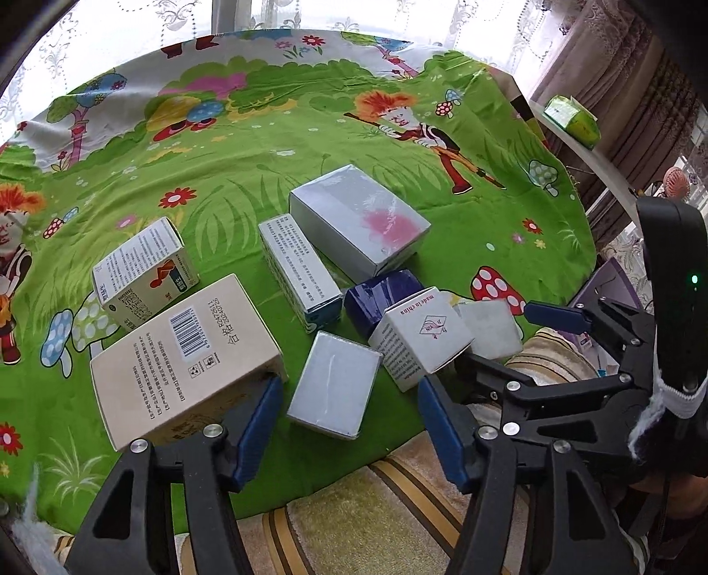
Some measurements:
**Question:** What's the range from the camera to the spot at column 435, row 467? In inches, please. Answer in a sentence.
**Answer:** Measured from the camera, the spot at column 435, row 467 is 4.5 inches away.

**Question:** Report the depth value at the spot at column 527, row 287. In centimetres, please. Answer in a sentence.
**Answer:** The depth of the spot at column 527, row 287 is 22.7 centimetres.

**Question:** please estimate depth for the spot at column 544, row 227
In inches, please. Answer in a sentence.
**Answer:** The spot at column 544, row 227 lies at roughly 11.3 inches from the camera.

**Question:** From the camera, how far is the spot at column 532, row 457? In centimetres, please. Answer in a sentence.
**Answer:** Along the camera's viewing axis, the spot at column 532, row 457 is 6.1 centimetres out.

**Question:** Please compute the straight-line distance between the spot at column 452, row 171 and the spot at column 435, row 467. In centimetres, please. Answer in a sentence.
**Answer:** Measured in 3D, the distance from the spot at column 452, row 171 to the spot at column 435, row 467 is 32.3 centimetres.

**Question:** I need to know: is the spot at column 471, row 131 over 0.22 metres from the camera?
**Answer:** yes

